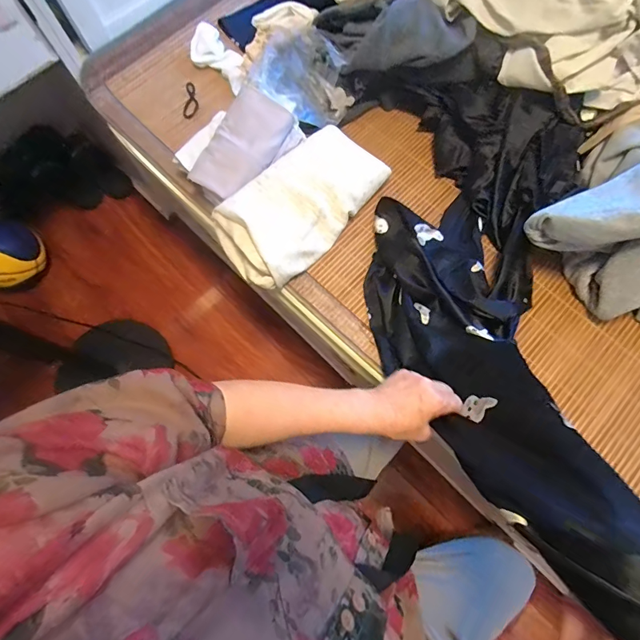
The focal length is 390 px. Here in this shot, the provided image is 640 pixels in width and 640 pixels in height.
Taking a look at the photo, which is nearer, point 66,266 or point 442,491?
point 442,491

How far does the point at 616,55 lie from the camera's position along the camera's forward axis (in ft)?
2.09

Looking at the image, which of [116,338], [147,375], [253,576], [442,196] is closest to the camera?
[253,576]

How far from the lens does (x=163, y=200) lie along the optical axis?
4.601 ft

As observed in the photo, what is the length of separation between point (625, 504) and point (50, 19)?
46.30 inches

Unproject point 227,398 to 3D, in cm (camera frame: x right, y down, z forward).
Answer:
(-9.5, 8.0, 39.7)

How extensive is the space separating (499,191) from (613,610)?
0.65 m

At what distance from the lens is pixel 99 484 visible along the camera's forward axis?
20.7cm

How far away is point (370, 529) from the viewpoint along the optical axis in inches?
17.01

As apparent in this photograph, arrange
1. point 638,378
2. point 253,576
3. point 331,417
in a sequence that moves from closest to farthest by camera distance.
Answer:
1. point 253,576
2. point 331,417
3. point 638,378

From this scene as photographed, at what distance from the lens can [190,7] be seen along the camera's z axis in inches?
36.70

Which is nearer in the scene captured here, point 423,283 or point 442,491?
point 423,283

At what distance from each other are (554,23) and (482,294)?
0.47 meters

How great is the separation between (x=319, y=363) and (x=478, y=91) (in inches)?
26.99

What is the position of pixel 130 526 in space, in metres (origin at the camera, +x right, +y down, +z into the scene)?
(-0.101, 0.110, 0.206)

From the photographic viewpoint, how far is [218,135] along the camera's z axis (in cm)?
74.1

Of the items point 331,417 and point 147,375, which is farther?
point 331,417

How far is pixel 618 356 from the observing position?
68.4cm

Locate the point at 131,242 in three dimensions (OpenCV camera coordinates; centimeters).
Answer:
(-70.3, -28.8, 143.8)

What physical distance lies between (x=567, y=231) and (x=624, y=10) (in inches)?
13.41

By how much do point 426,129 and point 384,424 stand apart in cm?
70.2

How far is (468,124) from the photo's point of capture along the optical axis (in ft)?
2.49

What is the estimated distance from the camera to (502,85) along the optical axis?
715 millimetres
